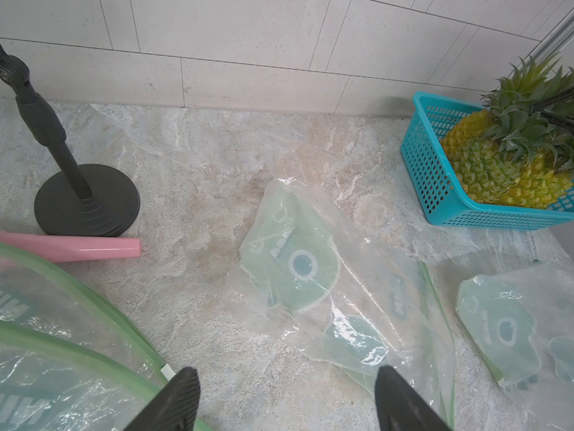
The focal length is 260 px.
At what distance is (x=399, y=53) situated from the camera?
1.778 ft

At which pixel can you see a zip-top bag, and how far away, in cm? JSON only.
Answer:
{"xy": [26, 346], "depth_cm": 18.1}

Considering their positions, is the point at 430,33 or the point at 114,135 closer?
the point at 114,135

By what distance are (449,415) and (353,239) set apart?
0.822 ft

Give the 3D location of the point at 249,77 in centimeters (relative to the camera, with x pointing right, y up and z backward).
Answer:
(-6.9, 24.0, -50.0)

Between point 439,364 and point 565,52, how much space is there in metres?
0.738

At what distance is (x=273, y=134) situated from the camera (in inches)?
19.76

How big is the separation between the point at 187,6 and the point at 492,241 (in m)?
0.660

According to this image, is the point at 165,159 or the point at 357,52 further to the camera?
the point at 357,52

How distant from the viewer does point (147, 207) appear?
366 mm

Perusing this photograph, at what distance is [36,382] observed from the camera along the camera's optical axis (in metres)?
0.185

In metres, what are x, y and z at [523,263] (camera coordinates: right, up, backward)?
(0.472, -0.090, -0.515)

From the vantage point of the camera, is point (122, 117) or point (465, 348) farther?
point (122, 117)

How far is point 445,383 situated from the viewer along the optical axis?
35.2 cm

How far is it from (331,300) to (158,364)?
0.724 ft

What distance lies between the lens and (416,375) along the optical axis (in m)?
0.348

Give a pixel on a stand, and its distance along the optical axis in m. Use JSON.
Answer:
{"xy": [42, 121], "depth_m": 0.241}

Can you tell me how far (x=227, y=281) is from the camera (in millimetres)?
343

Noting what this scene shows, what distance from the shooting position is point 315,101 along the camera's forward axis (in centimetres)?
58.1
